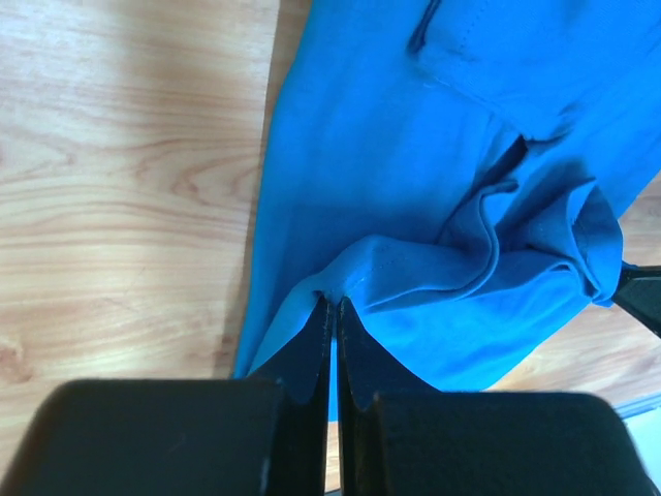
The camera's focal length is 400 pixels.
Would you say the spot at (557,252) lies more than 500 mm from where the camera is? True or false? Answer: False.
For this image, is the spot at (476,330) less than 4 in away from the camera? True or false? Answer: False.
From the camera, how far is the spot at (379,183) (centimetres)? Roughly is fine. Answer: ~16 cm.
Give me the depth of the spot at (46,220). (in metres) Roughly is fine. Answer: ~0.13 m.
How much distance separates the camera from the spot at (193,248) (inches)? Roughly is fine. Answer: ~6 in.
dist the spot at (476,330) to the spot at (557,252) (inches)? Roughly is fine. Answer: ~3 in.
